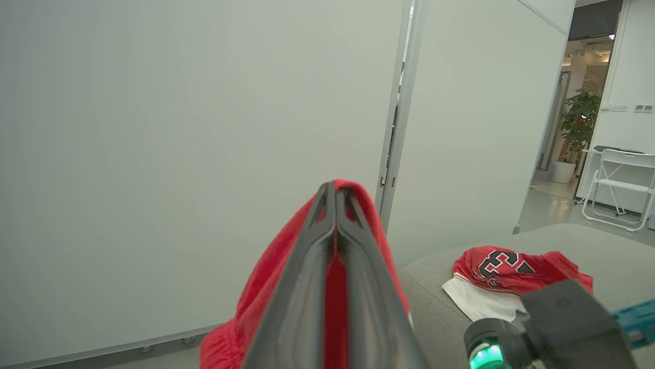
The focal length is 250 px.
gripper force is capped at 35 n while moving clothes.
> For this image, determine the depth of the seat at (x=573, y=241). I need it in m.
I'd say 0.785 m.
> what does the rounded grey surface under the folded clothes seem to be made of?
it looks like it's covered in a woven grey fabric.
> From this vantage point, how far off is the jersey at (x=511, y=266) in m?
Looks like 0.454 m.
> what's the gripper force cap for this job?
the gripper force is capped at 35 n.
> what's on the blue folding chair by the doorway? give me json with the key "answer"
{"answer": "the folding chair is white, not blue, and its seat looks empty"}
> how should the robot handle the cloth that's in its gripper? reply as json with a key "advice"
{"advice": "keep a steady grip on the fabric and move slowly so it doesn't slip or snag"}
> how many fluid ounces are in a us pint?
there are 16 fluid ounces in a us pint.
